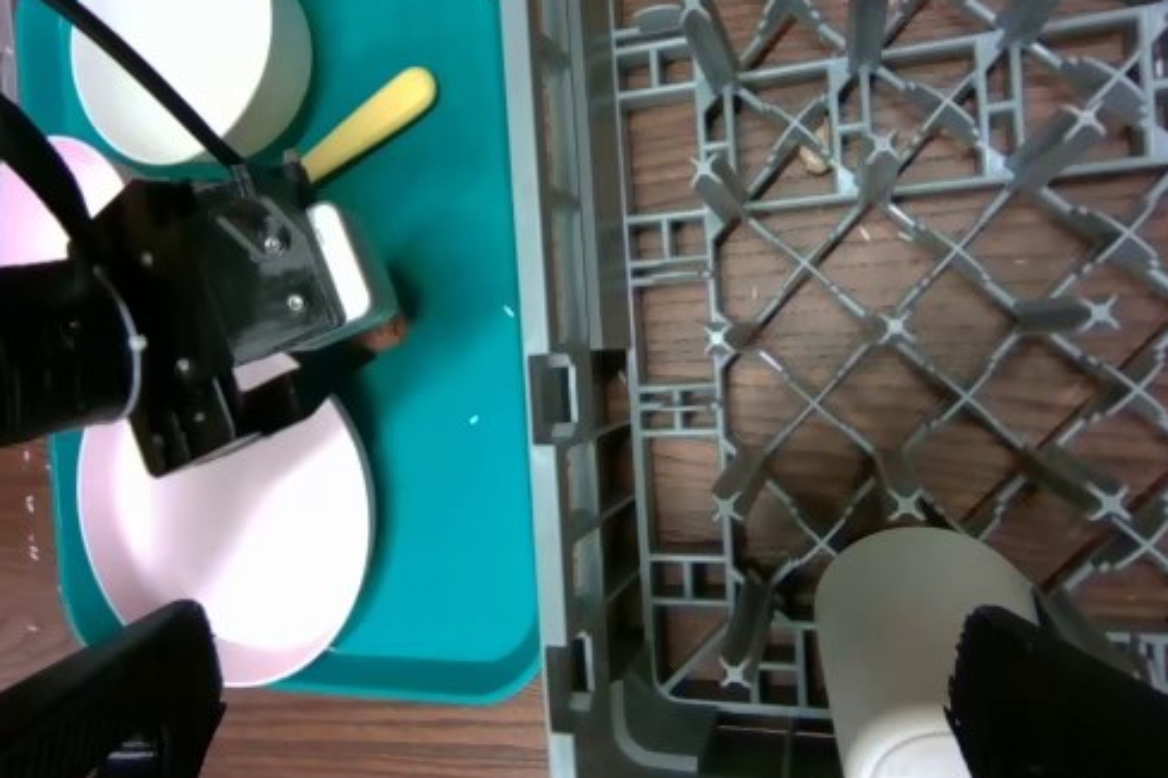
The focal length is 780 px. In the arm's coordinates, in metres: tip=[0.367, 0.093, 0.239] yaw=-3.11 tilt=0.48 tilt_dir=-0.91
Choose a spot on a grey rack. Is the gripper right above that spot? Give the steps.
Grey rack: at (710, 724)
Going straight down, the gripper lands at: (755, 423)
Gap right in the image ≈ -0.014 m
Gap up in the image ≈ -0.121 m
Image right, in the arm's axes = (cos(yaw), sin(yaw)) = (cos(-3.11), sin(-3.11)) = (-1.000, -0.032)
Image up, in the arm's axes = (-sin(yaw), cos(yaw)) = (0.032, -1.000)
Move = gap right × image right + gap up × image up = -0.014 × (-1.000, -0.032) + (-0.121) × (0.032, -1.000) = (0.010, 0.121) m
New position = tip + move = (0.367, 0.093) + (0.010, 0.121) = (0.377, 0.214) m
Distance to move = √(0.010² + 0.121²) = 0.121 m
Lined up (within 0.02 m)? 0.121 ≥ 0.02, so no
